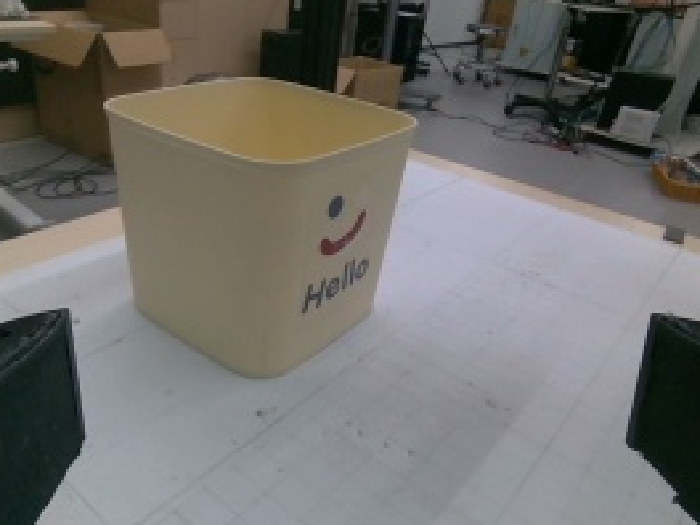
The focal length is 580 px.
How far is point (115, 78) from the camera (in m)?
2.319
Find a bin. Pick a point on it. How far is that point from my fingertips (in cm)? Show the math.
Where the fingertips would meet: at (349, 335), depth ~ 11.2 cm
Bin: at (261, 163), depth ~ 29.1 cm
Ahead = object depth - fingertip depth = 29.1 - 11.2 = 17.9 cm
Right of the fingertips ~ -2.8 cm
Down from the fingertips ~ -7.6 cm
Total distance = sqrt(ahead**2 + right**2 + down**2) = sqrt(17.9**2 + (-2.8)**2 + (-7.6)**2) = 19.6 cm
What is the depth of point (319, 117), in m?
0.422
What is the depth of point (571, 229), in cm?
66.9
